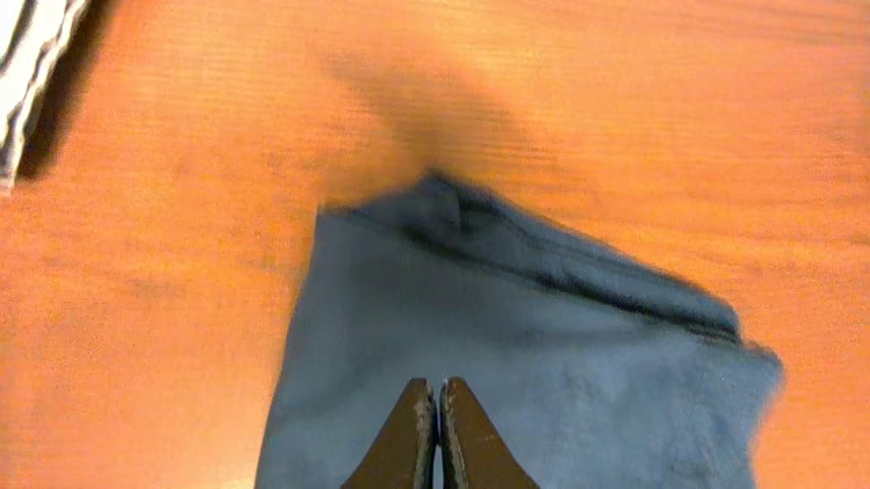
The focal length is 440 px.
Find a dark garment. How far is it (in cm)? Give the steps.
Location: (457, 291)
Edge pixels: (290, 332), (737, 332)
Apparent size = 737 - 290 = 447 px
True size ~ 27.0 cm
Depth = focal length * true size / apparent size = 440 * 27.0 / 447 = 26.6 cm
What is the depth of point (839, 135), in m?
0.333
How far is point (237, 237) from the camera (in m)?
0.250
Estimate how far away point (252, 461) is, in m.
0.218
